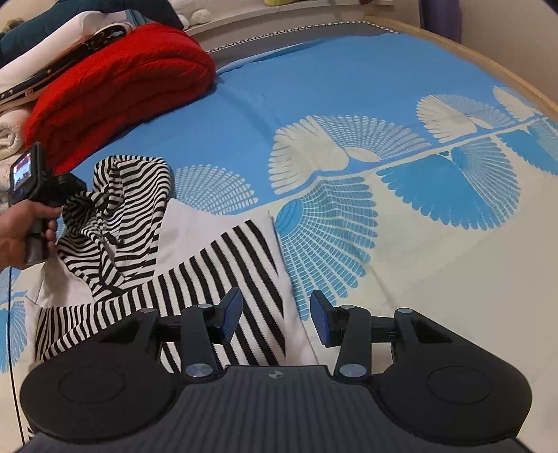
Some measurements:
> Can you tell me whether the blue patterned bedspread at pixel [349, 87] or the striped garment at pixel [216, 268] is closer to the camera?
The striped garment is closest.
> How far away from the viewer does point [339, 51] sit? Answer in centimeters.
Somewhere near 64.8 centimeters.
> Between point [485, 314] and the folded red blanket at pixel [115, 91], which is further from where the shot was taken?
The folded red blanket at pixel [115, 91] is the more distant one.
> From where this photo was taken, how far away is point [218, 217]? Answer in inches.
It's roughly 12.9 inches from the lens.
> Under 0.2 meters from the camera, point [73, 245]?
No
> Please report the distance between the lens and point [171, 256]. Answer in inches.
Somewhere near 12.2 inches.
